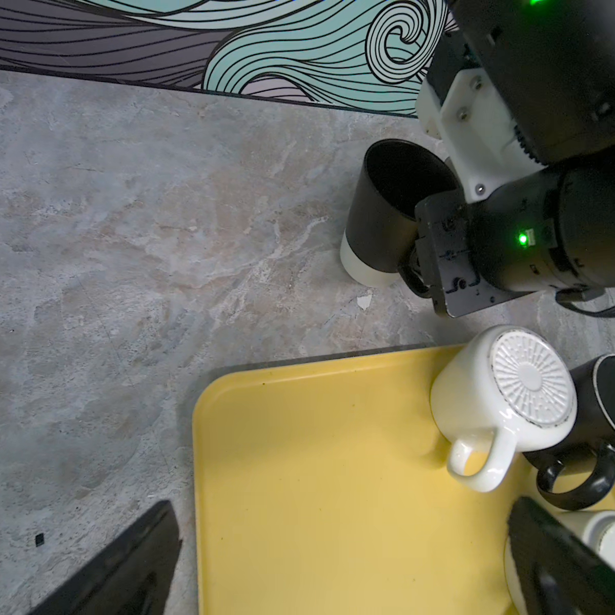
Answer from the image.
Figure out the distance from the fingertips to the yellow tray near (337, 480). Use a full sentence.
Measured from the fingertips, the yellow tray near (337, 480) is 19.7 cm away.
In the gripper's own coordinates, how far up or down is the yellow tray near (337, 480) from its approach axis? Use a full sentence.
For the arm to point straight at the yellow tray near (337, 480), its up/down shift in the tool frame is 14.6 cm down.
